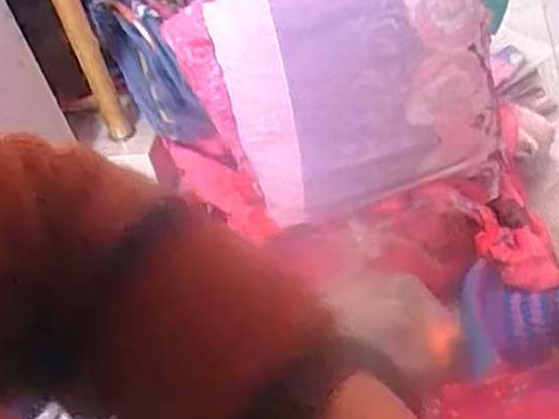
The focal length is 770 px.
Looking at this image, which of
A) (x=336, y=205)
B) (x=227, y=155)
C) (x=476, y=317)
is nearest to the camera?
(x=476, y=317)

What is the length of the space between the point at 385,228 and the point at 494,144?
197mm

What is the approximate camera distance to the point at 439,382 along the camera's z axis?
86.5cm

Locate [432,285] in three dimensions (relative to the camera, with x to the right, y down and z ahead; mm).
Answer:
(201, 98, 986)

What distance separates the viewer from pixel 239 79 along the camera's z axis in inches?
41.48

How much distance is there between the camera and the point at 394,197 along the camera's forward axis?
1027mm

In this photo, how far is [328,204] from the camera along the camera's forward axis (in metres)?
1.03

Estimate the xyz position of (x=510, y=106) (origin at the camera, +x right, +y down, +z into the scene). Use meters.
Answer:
(0.367, -0.165, 1.194)

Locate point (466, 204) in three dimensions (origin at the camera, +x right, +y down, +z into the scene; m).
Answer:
(0.258, -0.008, 1.037)

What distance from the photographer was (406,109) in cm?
101.2

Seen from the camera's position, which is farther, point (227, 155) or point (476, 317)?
point (227, 155)

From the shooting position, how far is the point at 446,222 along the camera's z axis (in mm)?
1021

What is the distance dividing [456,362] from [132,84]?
64.9 cm

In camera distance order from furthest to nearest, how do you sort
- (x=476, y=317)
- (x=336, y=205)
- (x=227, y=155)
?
(x=227, y=155), (x=336, y=205), (x=476, y=317)

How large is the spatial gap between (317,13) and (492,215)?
352 mm

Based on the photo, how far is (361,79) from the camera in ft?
3.32

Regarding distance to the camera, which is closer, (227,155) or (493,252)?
(493,252)

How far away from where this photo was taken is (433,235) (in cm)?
101.6

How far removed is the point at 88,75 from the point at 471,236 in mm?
592

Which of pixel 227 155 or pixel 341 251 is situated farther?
pixel 227 155

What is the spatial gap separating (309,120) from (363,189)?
11.4cm

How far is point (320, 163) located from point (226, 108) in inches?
6.63

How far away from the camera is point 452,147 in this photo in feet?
3.36
